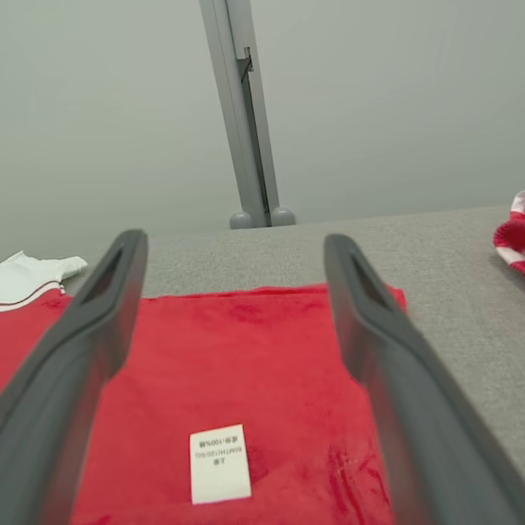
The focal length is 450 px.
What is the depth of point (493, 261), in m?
0.337
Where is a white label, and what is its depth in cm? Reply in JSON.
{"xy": [220, 477], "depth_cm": 19.5}
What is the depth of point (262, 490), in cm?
19.3
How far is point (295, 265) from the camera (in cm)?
37.6
